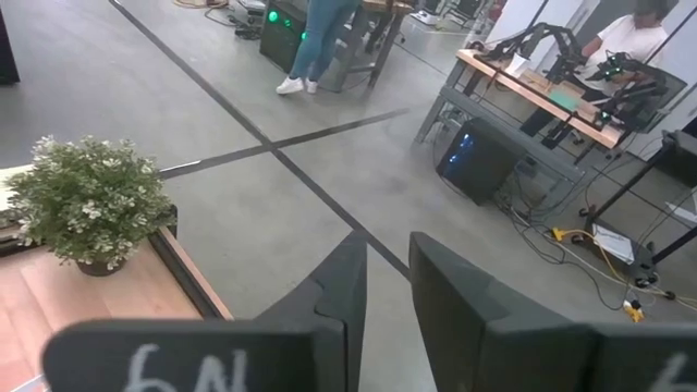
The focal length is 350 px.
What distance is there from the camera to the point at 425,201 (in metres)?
2.536

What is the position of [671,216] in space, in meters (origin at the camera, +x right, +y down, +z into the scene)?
(3.390, 0.237, 3.647)

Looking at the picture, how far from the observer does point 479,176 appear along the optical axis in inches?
105.80

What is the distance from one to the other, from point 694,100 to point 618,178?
4.327 feet

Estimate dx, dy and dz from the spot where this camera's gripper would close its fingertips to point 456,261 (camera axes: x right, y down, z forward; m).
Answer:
(0.015, -0.002, -0.026)

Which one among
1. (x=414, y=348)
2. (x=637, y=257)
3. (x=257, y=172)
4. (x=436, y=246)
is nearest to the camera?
(x=436, y=246)

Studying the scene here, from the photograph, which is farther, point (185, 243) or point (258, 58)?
point (258, 58)

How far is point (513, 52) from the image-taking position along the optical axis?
2.700 metres

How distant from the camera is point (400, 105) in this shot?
3661 mm

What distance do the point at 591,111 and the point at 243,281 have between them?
2.494 meters

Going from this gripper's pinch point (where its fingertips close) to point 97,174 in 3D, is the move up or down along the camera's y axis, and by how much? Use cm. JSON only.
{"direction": "up", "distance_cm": 4.2}

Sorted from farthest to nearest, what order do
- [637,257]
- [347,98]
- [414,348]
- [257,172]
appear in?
[347,98], [637,257], [257,172], [414,348]

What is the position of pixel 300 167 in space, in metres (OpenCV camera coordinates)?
(-0.309, -0.177, 2.367)

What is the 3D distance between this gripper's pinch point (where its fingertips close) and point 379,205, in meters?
2.240

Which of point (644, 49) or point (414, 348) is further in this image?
point (644, 49)

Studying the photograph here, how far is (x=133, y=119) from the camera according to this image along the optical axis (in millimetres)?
2188

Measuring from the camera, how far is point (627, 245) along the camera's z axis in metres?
2.626

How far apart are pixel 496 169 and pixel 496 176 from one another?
0.060 metres

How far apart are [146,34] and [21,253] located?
3175mm

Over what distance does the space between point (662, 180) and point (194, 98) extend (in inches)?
215.82

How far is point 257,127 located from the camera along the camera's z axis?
255.7 centimetres

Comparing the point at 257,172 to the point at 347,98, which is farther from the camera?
the point at 347,98

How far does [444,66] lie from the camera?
16.245 ft

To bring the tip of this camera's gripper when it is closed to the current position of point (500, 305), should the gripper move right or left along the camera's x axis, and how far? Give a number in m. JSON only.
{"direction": "right", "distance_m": 0.017}

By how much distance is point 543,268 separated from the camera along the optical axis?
94.88 inches

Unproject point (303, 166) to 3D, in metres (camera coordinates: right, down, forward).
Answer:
(-0.290, -0.185, 2.386)

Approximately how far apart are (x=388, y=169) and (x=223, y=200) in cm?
127.4
